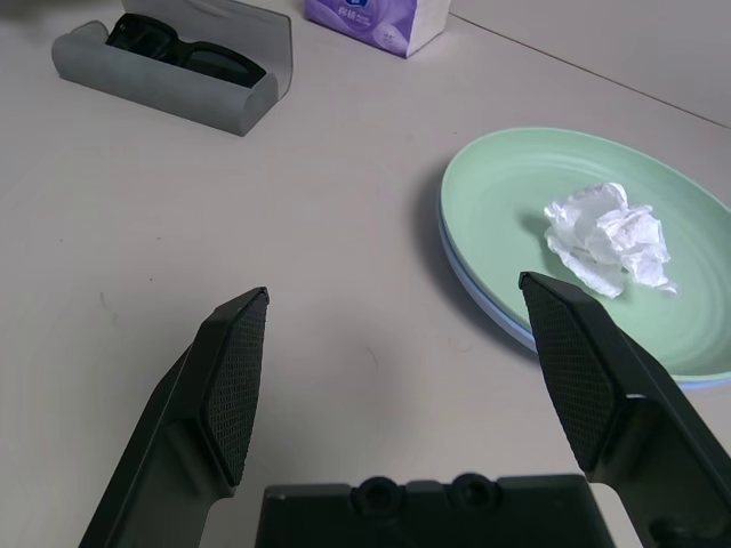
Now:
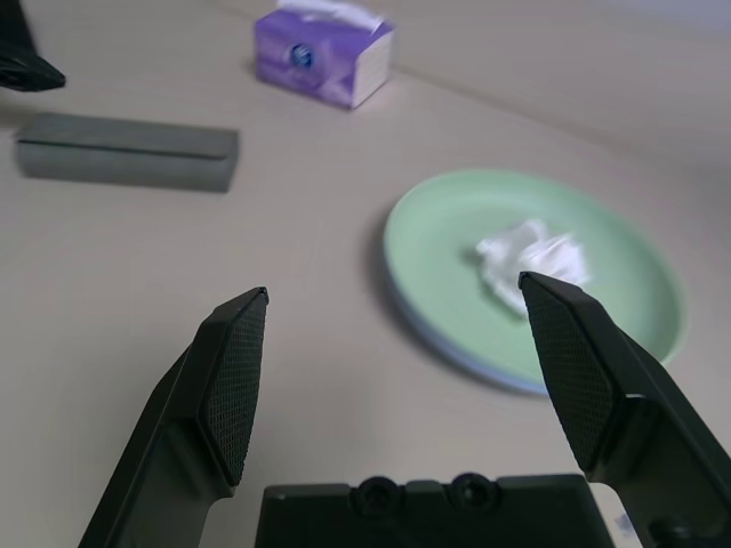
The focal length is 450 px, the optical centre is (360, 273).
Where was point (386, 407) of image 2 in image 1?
[430, 379]
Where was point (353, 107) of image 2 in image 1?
[407, 56]
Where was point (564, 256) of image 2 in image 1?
[643, 230]
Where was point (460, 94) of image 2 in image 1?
[524, 49]
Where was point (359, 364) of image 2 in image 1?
[402, 330]
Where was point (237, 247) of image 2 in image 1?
[274, 192]
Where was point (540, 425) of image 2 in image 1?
hidden
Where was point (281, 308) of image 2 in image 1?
[319, 262]
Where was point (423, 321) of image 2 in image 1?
[480, 288]
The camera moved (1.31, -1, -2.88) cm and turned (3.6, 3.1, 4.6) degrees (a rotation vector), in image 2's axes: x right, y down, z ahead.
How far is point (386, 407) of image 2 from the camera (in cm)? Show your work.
In image 1: (430, 379)
Lens distortion: small
With the camera's turn undone = (430, 379) rotated by (-3.6, -3.1, -4.6) degrees = (416, 403)
Parallax in x = 416 - 386 = 30 px
Pixels from centre = 416 - 360 = 56 px
Depth = (focal length * move right - pixels from centre * move ahead) / parallax = (450 * 1.31 - 56 * (-2.88)) / 30 = (589.5 - (-161.28)) / 30 = 750.78 / 30 = 25.0 cm
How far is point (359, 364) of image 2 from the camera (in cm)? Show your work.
In image 1: (402, 330)
Lens distortion: small
With the camera's turn undone = (402, 330) rotated by (-3.6, -3.1, -4.6) degrees = (383, 356)
Parallax in x = 383 - 359 = 24 px
Pixels from centre = 383 - 360 = 23 px
Depth = (focal length * move right - pixels from centre * move ahead) / parallax = (450 * 1.31 - 23 * (-2.88)) / 24 = (589.5 - (-66.24)) / 24 = 655.74 / 24 = 27.3 cm
